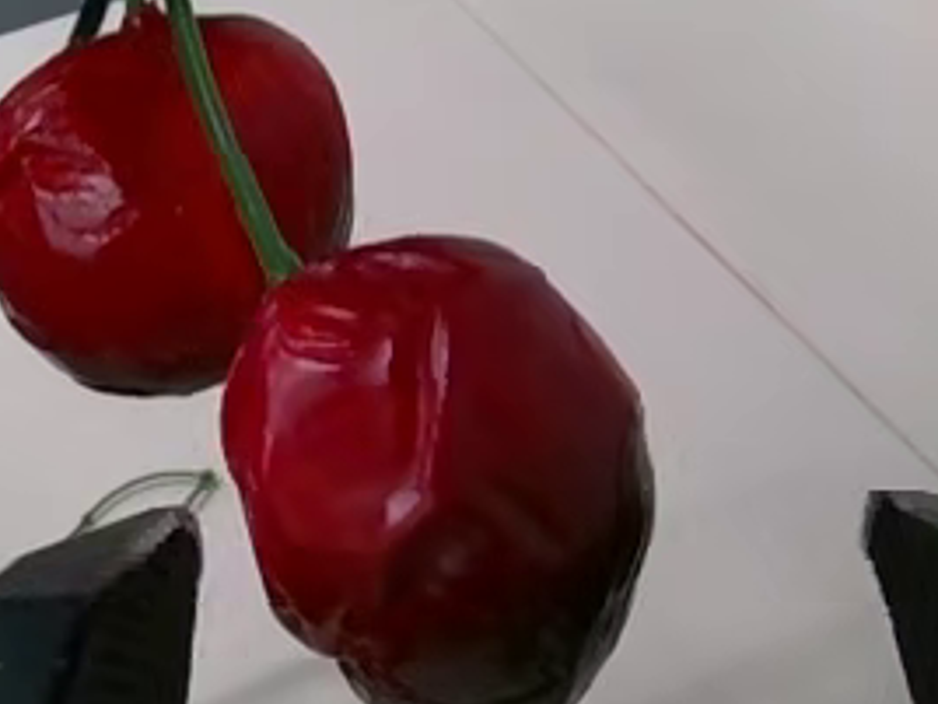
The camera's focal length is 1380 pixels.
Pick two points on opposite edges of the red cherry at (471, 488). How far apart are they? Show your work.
True span ≈ 2.7 cm
Opposite edges: (239, 488), (649, 488)
Span in the image = 649 - 239 = 410 px
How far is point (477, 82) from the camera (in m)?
0.576
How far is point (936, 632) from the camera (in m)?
0.088
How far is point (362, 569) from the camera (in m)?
0.083
